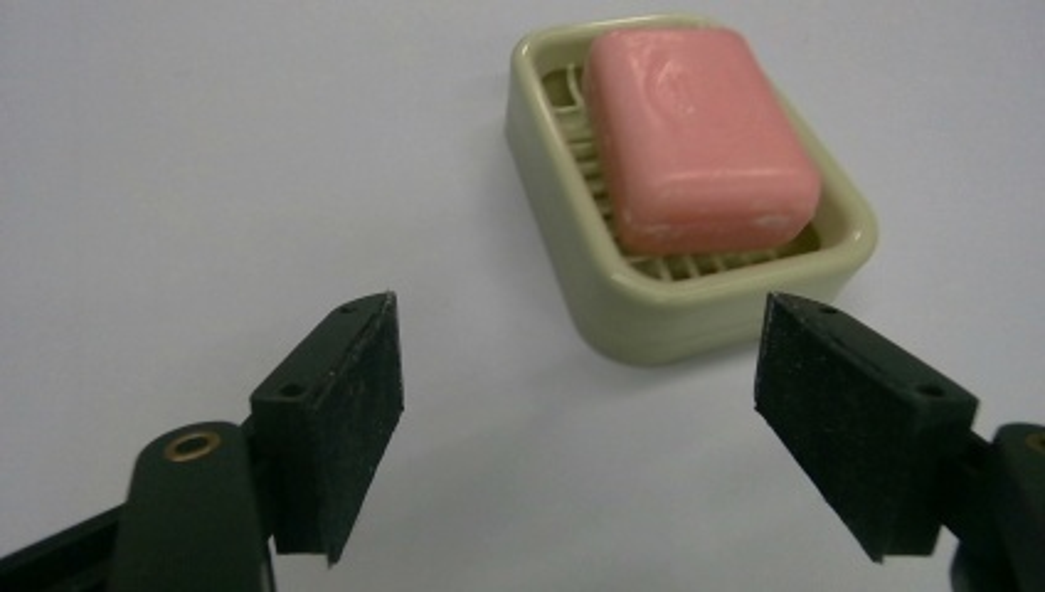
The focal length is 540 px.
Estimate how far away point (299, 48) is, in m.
0.232
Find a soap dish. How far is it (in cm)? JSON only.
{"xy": [661, 309], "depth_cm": 13.5}
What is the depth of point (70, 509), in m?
0.129
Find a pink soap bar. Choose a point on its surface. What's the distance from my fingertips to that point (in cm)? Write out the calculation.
Where the fingertips would meet: pixel (571, 326), depth ≈ 11.2 cm
Pink soap bar: pixel (713, 178), depth ≈ 13.9 cm
Forward = object depth - fingertip depth = 13.9 - 11.2 = 2.7 cm
Right of the fingertips ≈ 4.0 cm
Down from the fingertips ≈ -3.7 cm
Straight-line distance = √(forward² + right² + down²) = √(2.7² + 4.0² + (-3.7)²) = 6.1 cm
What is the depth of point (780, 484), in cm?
13.8
